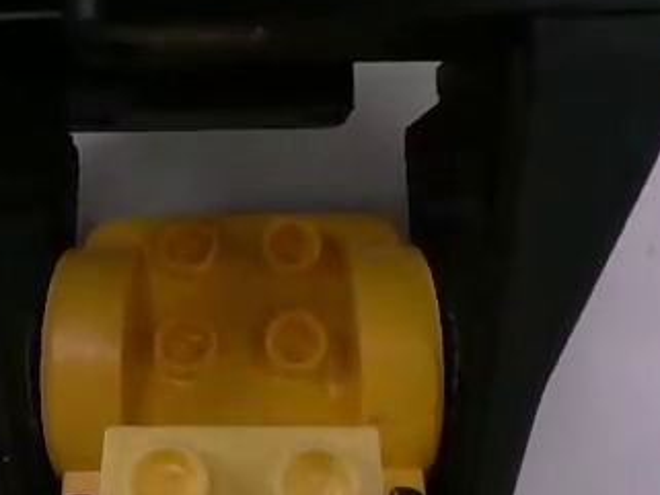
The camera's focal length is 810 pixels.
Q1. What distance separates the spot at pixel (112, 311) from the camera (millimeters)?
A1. ~101 millimeters

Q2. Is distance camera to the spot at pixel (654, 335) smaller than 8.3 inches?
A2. yes

